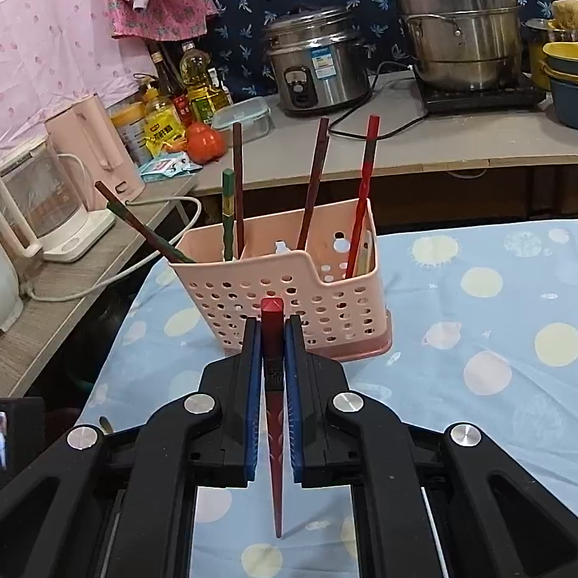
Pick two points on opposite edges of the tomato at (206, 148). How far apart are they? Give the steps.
Physical size ~ 8.9 cm
Edge pixels: (206, 124), (206, 162)
Size in the image = 162 - 124 = 38 px
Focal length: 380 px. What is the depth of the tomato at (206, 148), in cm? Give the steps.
Distance from the camera = focal length * physical size / size in the image = 380 * 8.9 / 38 = 89.0 cm
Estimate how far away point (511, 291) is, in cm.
35.0
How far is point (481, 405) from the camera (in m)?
0.267
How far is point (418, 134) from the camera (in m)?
0.676
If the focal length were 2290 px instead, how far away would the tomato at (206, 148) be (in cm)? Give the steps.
Distance from the camera = focal length * physical size / size in the image = 2290 * 8.9 / 38 = 536.3 cm
